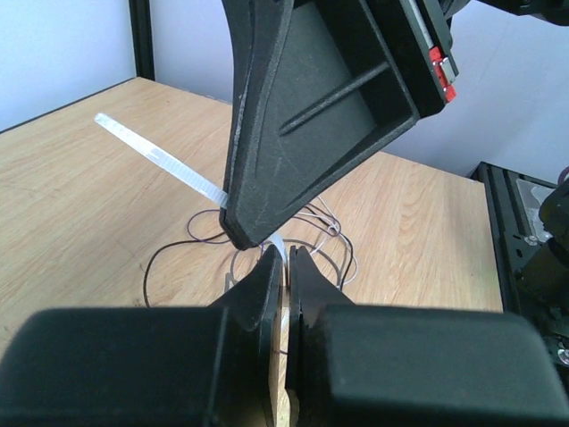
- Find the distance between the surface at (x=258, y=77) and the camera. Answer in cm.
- Approx. 11 centimeters
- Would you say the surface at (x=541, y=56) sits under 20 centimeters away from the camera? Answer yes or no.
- No
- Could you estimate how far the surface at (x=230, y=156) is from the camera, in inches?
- Approx. 4 inches
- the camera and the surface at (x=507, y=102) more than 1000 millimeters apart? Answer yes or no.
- No
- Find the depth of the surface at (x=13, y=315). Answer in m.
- Approx. 0.30 meters
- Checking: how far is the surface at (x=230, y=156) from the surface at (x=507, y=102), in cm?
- Approx. 63 centimeters
